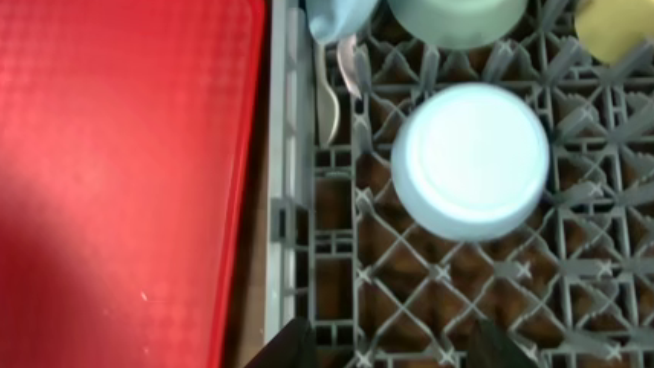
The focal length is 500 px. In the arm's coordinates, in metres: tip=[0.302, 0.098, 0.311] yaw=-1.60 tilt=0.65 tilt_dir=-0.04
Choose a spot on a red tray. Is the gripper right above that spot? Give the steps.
Red tray: at (84, 116)
Spot straight below the gripper: (388, 288)
Gap right in the picture ≈ -0.274 m
Gap up in the picture ≈ 0.147 m
Picture right, in the arm's axes = (cos(yaw), sin(yaw)) = (cos(-1.60), sin(-1.60)) = (-0.029, -1.000)
Picture up, in the arm's axes = (-sin(yaw), cos(yaw)) = (1.000, -0.029)
Move = gap right × picture right + gap up × picture up = -0.274 × (-0.029, -1.000) + 0.147 × (1.000, -0.029) = (0.155, 0.270) m
New position = tip + move = (0.302, 0.098) + (0.155, 0.270) = (0.457, 0.368) m
Distance to move = √(0.155² + 0.270²) = 0.311 m
Lined up (within 0.02 m)? 0.311 ≥ 0.02, so no
